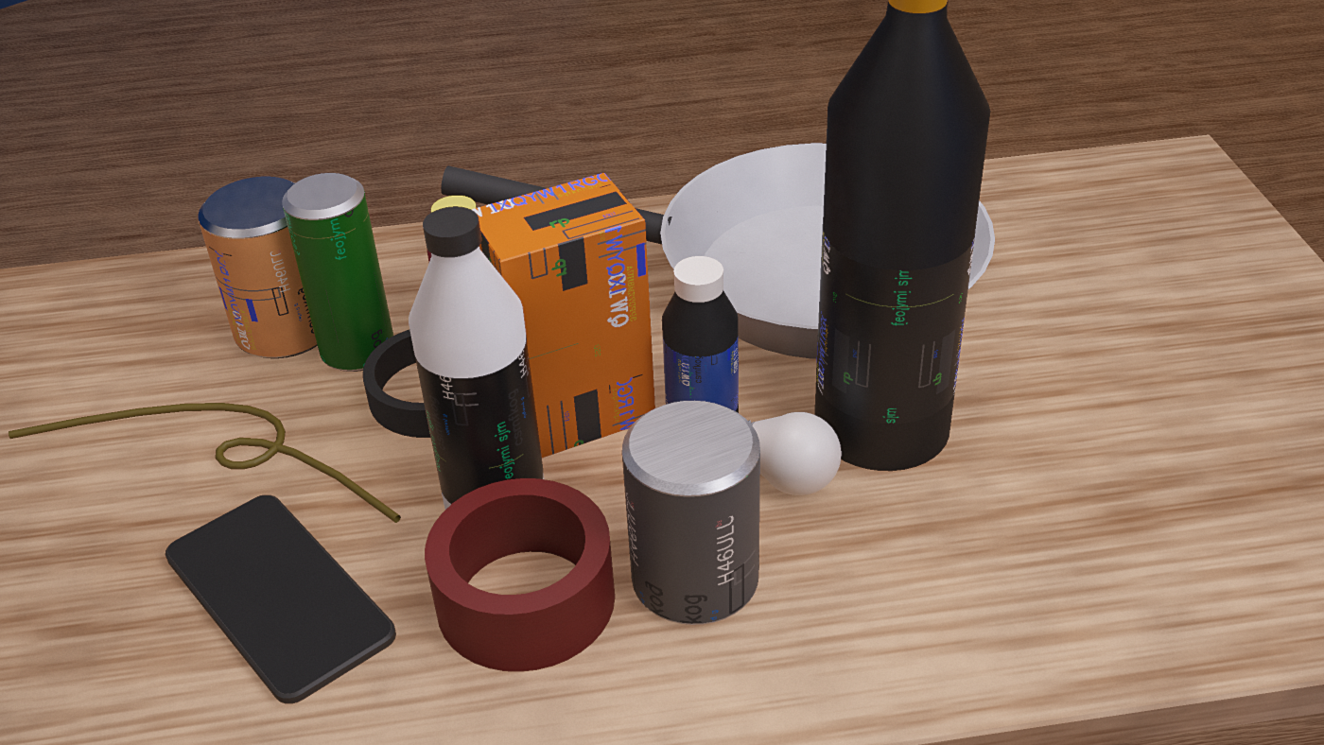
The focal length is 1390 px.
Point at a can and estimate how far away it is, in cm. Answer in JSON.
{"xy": [692, 511], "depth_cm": 72.3}
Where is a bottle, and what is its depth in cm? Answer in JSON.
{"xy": [701, 337], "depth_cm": 84.9}
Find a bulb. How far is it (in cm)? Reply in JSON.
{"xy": [797, 452], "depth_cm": 82.9}
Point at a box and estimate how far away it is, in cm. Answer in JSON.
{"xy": [578, 304], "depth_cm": 83.6}
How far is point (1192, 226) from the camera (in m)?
1.07
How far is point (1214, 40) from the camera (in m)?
2.64
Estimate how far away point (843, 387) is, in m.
0.85
